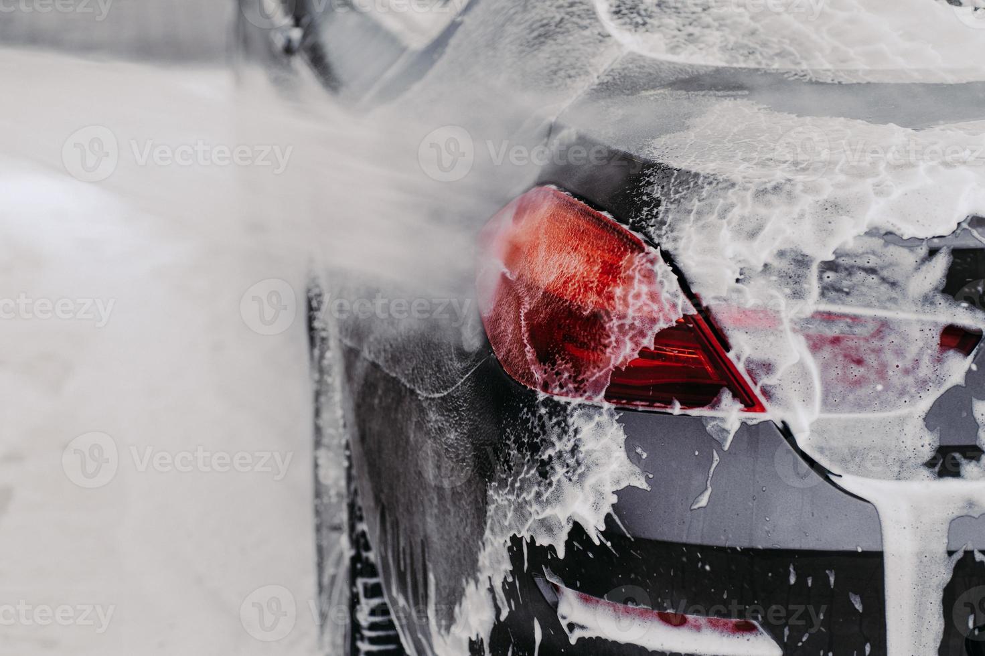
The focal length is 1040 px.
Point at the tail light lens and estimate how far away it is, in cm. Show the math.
Pixel: (596, 311)
Edges: (482, 234), (763, 410)
Size in the image = sqrt((763 - 482)**2 + (410 - 234)**2) = 332 px
Actual size ~ 38.0 cm
Distance from the camera = focal length * actual size / size in the image = 1040 * 38.0 / 332 = 119.0 cm
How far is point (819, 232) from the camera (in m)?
1.104
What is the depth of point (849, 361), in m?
1.092
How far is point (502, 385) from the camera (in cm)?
129.2
